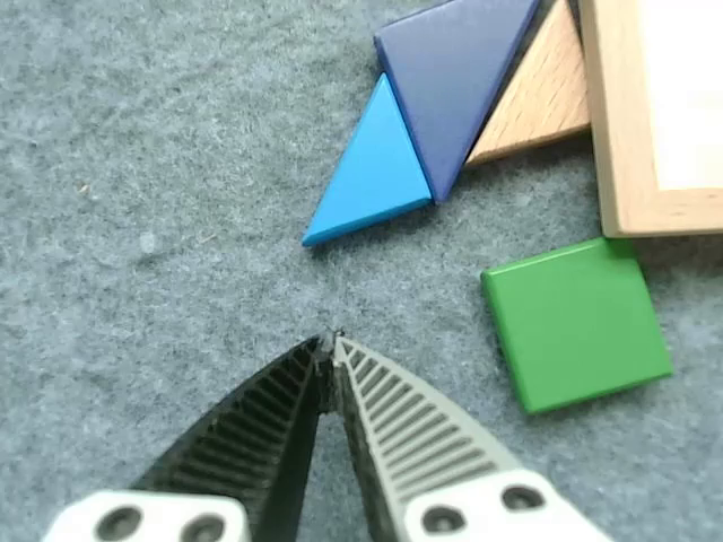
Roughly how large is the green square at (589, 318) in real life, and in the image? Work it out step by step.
Actual span ≈ 3.5 cm
Opposite edges: (501, 345), (650, 301)
Span in pixels = √((650 − 501)² + (345 − 301)²) = 155 px
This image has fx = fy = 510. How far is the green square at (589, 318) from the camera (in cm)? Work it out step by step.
Depth = focal length × actual span ÷ span in pixels = 510 × 3.5 ÷ 155 = 11.5 cm
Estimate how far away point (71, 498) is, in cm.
13.9
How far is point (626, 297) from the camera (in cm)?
11.8
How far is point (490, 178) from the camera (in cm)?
13.2
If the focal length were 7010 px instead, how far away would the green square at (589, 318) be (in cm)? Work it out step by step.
Depth = focal length × actual span ÷ span in pixels = 7010 × 3.5 ÷ 155 = 158.3 cm
